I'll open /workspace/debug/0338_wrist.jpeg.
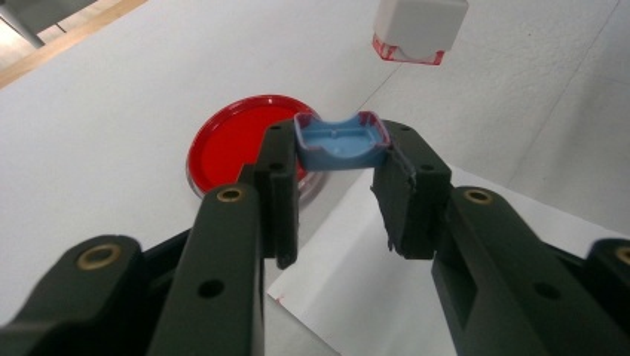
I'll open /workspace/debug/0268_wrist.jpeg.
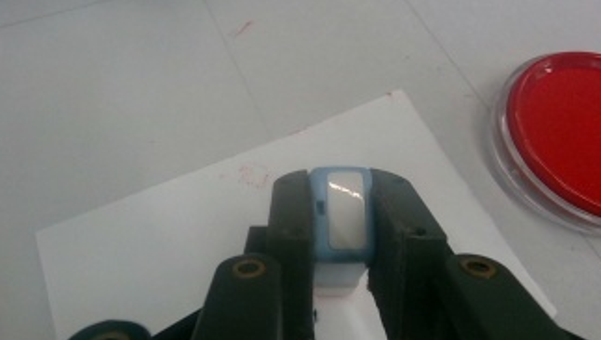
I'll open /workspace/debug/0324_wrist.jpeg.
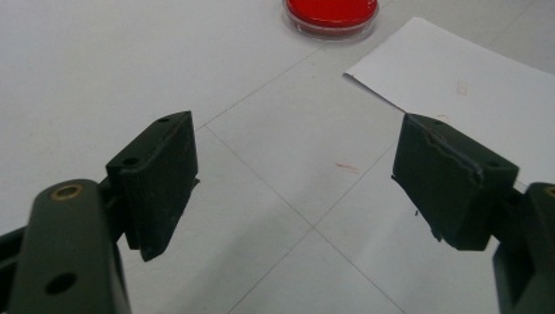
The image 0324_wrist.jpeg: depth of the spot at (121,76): 20 centimetres
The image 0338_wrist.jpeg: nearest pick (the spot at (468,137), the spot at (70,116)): the spot at (468,137)
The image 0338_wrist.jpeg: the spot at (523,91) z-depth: 19 centimetres
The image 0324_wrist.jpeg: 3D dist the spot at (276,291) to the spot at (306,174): 6 centimetres
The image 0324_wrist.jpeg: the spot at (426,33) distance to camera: 23 centimetres
